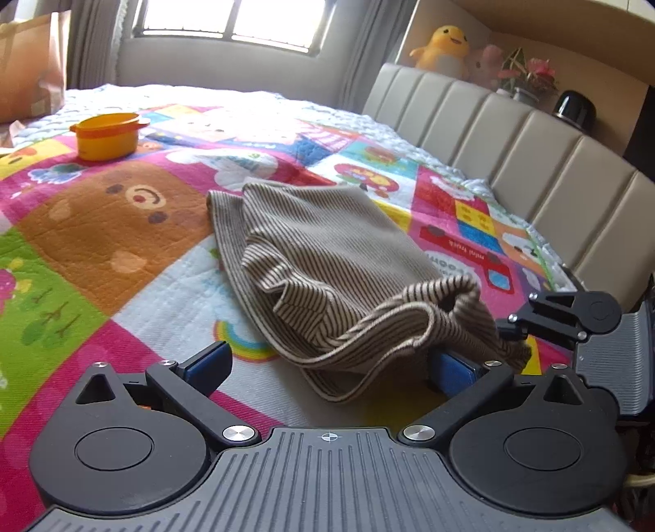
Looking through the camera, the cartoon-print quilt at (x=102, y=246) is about 222 millimetres away.
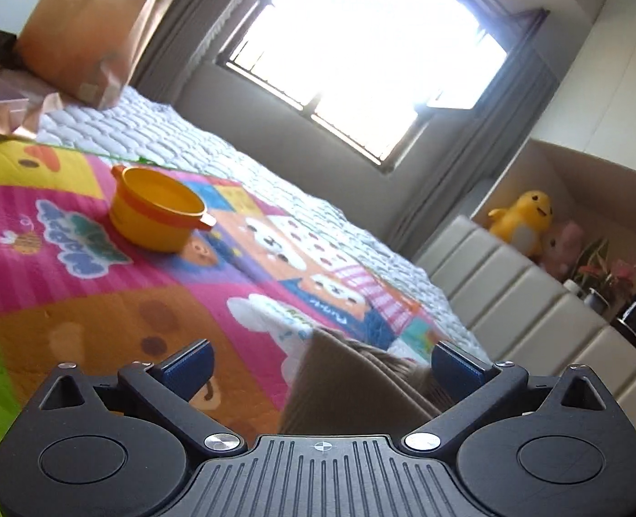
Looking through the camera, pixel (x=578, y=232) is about 1290 millimetres away.
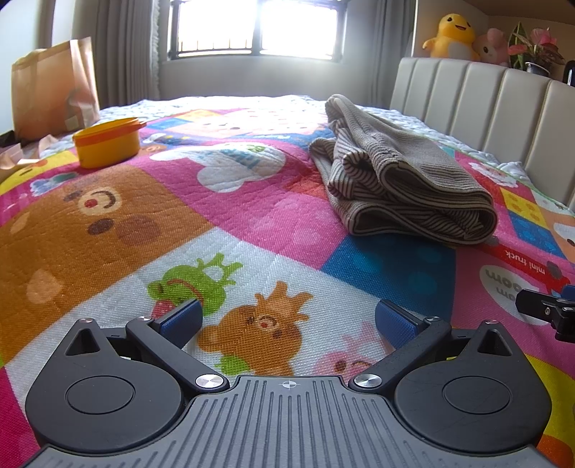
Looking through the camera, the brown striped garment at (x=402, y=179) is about 190 millimetres away.
